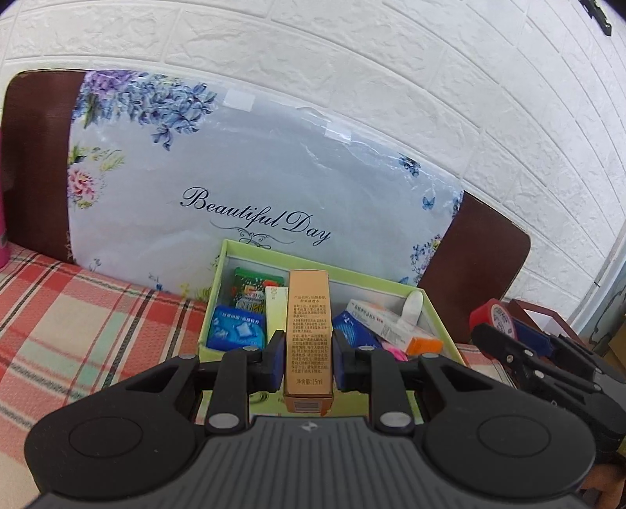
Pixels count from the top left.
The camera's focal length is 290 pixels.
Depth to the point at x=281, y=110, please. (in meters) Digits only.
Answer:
0.262
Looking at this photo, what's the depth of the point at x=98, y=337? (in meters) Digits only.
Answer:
0.241
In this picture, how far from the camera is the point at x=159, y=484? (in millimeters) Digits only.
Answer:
37
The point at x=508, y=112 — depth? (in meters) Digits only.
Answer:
0.296
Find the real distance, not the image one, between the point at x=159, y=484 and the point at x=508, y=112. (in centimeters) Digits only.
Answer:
47.8
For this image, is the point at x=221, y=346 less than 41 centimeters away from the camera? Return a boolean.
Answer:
true
